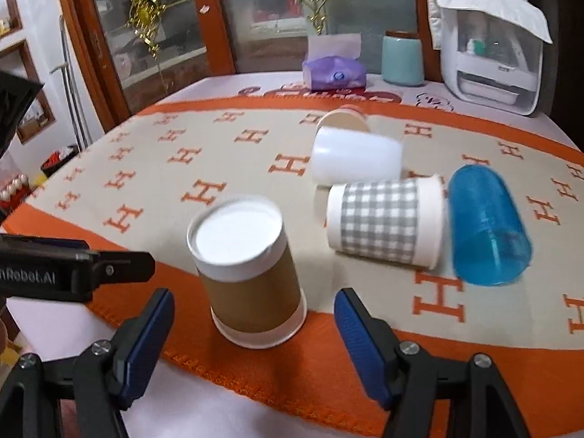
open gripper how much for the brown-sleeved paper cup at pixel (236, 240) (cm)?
5.0 centimeters

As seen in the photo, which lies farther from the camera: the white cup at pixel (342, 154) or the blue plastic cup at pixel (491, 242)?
The white cup

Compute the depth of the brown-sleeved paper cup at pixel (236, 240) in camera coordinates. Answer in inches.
5.6 inches

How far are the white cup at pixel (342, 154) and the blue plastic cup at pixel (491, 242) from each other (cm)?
15.8 centimeters

